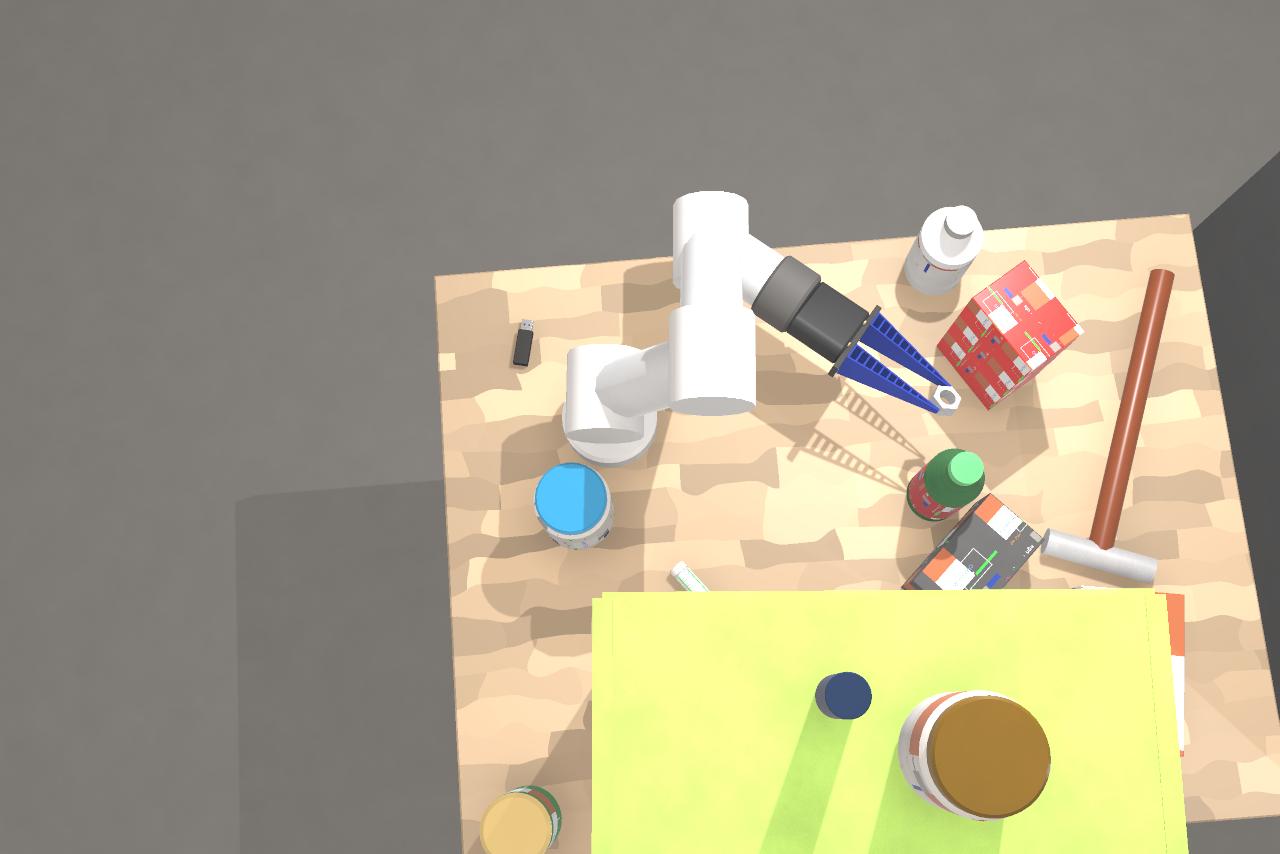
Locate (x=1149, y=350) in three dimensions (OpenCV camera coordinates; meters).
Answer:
(0.531, -0.080, 1.372)

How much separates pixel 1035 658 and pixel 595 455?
0.625 meters

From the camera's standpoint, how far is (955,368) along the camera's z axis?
1395mm

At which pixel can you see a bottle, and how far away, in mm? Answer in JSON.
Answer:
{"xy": [943, 250], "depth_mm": 1310}

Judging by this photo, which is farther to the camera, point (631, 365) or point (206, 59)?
point (206, 59)

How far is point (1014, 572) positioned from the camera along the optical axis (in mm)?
1286

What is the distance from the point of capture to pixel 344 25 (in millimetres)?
2185

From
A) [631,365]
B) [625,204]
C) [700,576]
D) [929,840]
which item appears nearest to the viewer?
[929,840]

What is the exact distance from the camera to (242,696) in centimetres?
195.8

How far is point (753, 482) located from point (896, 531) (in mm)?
156

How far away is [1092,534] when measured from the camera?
1342 millimetres

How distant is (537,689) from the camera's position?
52.67 inches

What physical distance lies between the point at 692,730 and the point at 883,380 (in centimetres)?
55.3

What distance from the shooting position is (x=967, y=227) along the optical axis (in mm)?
1281

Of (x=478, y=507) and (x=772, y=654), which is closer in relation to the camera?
(x=772, y=654)

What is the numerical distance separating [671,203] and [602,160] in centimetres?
13.4

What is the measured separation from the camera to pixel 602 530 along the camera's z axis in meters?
1.310

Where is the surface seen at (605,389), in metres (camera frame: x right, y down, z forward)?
(-0.032, -0.035, 1.221)
